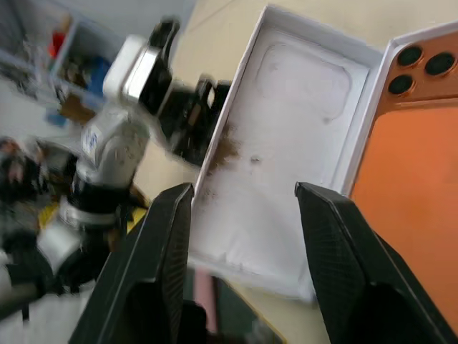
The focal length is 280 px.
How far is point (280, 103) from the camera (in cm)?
20.5
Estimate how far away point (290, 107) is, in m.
0.205
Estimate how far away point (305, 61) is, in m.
0.208
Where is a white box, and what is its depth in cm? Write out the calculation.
Pixel: (299, 107)
Edge pixels: (224, 276), (350, 37)
Span in pixels = sqrt((350 - 224)**2 + (276 - 37)**2) = 270 px
Actual span ~ 18.4 cm
Distance from the camera = focal length * actual span / span in pixels = 280 * 18.4 / 270 = 19.1 cm
